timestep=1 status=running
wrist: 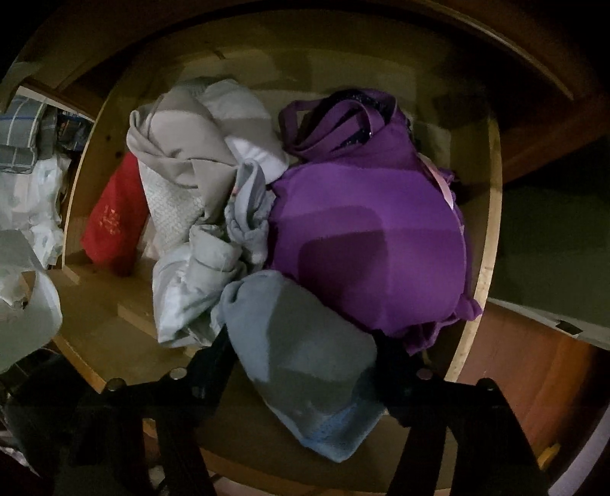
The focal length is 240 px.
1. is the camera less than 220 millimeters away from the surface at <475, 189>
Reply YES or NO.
YES.
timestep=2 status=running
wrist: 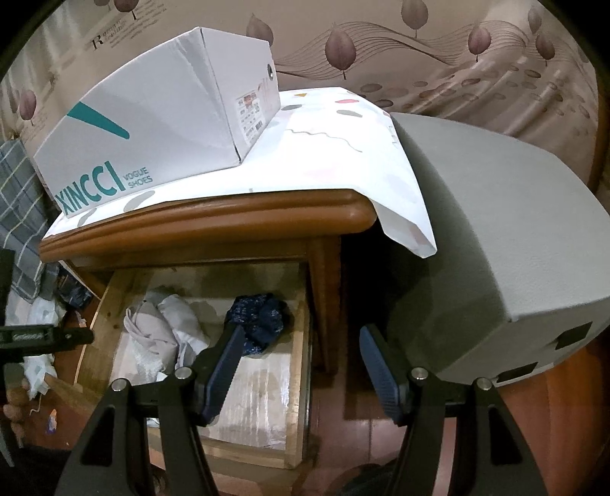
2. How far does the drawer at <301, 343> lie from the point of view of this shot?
About 227 millimeters.
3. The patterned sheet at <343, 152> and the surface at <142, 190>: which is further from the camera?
The surface at <142, 190>.
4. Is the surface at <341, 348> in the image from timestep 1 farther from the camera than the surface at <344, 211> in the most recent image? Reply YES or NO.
NO.
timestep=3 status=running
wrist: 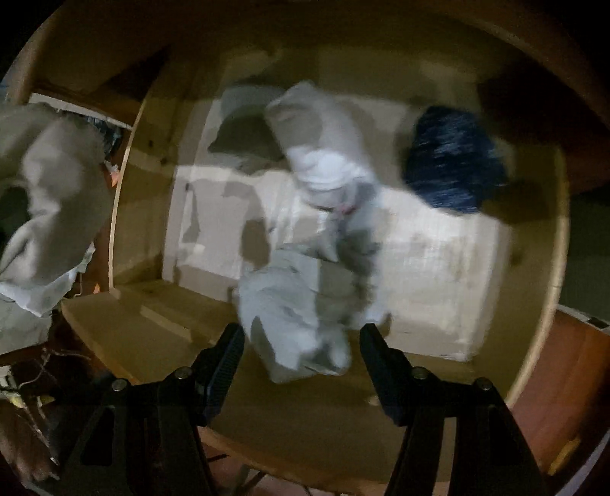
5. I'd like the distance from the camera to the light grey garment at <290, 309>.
About 131 millimeters.
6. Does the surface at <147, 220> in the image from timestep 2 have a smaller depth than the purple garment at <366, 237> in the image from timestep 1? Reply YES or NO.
NO.
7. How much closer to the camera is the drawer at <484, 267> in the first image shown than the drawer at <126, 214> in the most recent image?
80 millimeters.
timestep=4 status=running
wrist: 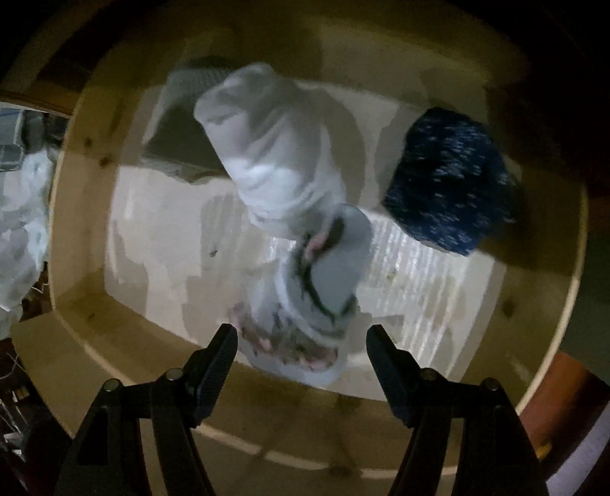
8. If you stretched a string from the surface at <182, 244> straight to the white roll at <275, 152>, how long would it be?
About 108 millimeters.
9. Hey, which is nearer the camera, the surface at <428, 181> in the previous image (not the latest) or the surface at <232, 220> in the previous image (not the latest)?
The surface at <428, 181> in the previous image (not the latest).
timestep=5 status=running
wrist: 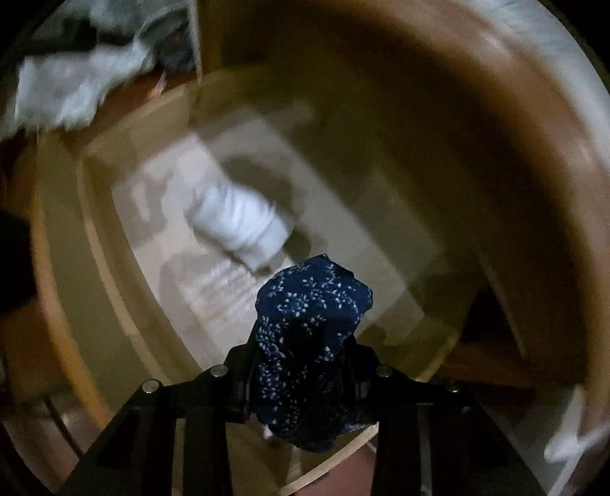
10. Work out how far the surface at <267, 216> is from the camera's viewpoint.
About 169 millimeters.
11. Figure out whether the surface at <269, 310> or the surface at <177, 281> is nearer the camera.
The surface at <269, 310>.
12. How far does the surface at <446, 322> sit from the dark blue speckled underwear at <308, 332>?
About 158 millimeters.
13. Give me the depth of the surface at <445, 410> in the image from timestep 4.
About 52 millimeters.
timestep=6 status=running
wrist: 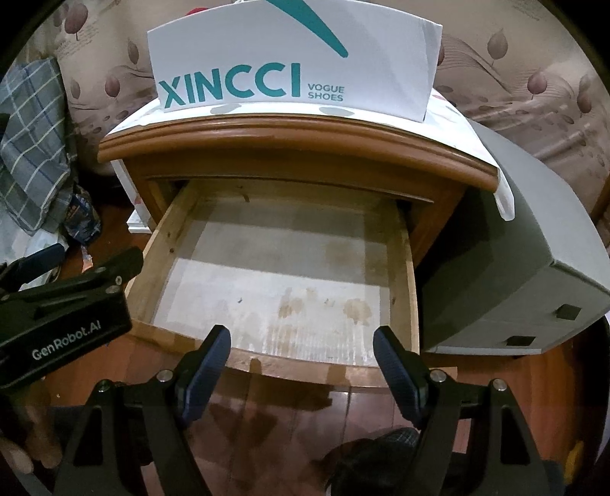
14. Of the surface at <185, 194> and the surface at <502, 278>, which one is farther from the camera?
The surface at <185, 194>.
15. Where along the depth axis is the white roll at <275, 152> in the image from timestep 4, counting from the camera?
About 88 millimeters.
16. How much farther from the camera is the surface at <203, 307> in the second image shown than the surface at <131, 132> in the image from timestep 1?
241 millimeters.
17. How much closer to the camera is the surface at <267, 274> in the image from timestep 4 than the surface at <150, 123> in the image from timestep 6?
36 millimeters.
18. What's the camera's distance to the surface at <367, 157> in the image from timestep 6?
About 177 millimeters.
